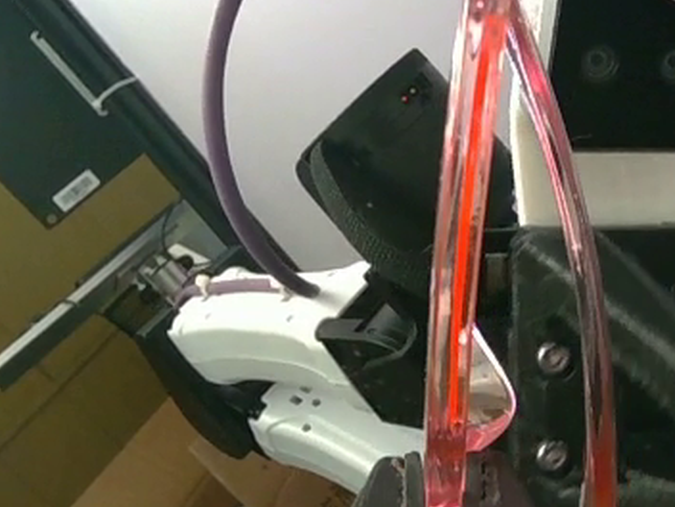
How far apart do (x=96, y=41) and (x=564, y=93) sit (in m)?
0.660

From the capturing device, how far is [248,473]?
0.705 metres

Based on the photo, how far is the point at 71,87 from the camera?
0.862 meters

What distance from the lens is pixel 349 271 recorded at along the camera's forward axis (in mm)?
389

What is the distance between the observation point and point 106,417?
382.2 centimetres

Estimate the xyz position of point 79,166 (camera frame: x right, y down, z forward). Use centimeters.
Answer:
(-29.2, -10.0, 89.0)

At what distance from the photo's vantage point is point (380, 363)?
1.042 feet

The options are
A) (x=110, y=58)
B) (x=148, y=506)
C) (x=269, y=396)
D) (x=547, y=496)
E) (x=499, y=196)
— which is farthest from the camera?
(x=148, y=506)

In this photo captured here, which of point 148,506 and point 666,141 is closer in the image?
point 666,141

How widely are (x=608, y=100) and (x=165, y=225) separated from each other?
834mm

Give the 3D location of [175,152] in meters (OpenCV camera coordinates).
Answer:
(-0.156, -0.099, 0.753)

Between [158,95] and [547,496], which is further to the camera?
[158,95]

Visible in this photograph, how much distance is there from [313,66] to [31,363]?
479mm

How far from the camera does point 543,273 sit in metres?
0.151

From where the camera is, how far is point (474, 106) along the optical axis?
0.290ft

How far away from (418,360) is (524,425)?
0.145 meters

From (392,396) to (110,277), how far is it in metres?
0.657

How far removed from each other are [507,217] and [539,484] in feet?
0.359

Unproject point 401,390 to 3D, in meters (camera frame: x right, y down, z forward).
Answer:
(0.028, 0.059, 0.322)

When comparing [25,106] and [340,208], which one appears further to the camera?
[25,106]

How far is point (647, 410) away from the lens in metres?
0.145

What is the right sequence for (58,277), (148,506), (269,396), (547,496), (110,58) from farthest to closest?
(58,277) → (148,506) → (110,58) → (269,396) → (547,496)

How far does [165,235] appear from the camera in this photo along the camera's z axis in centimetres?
95.6
